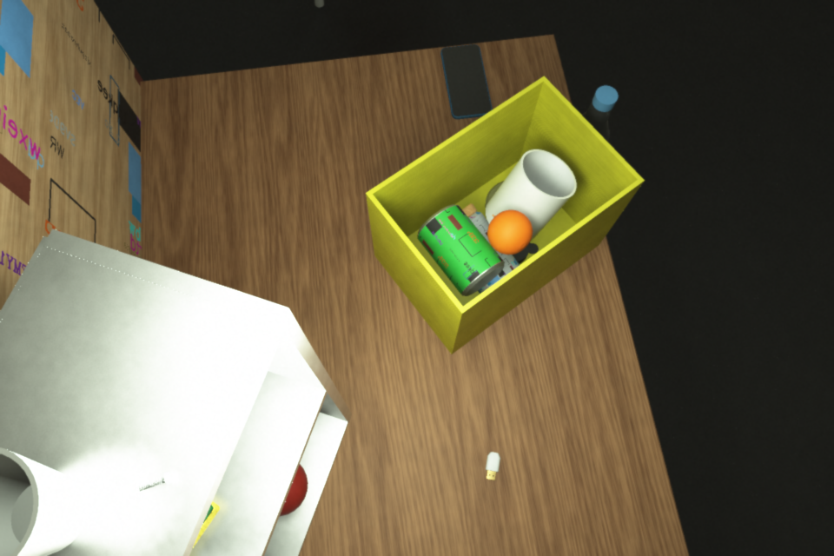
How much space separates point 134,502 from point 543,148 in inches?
30.80

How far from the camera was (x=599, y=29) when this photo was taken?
198.0 centimetres

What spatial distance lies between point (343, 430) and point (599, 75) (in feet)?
4.65

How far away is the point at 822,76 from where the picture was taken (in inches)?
75.98

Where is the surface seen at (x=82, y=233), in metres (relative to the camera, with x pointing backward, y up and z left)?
(-0.851, 0.058, 0.429)

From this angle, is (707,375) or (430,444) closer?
(430,444)

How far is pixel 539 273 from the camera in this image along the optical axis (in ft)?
3.00

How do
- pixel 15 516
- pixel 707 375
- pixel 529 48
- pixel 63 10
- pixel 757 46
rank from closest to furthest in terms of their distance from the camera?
1. pixel 15 516
2. pixel 63 10
3. pixel 529 48
4. pixel 707 375
5. pixel 757 46

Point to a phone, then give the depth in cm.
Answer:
[466,82], 115.7 cm

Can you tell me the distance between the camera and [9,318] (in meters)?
0.46

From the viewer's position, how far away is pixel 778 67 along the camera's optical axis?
1940 millimetres

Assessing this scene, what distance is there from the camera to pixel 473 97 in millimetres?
1146

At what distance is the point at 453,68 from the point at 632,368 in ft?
1.95

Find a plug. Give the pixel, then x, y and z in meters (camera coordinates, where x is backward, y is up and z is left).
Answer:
(493, 465), at (-0.939, -0.266, -0.108)

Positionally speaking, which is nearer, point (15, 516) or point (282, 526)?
point (15, 516)

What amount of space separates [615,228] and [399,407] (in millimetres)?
1015

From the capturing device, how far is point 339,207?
1083 millimetres

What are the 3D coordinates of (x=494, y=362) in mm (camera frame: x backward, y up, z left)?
(-999, -128, -117)

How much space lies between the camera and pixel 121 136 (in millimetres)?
1032
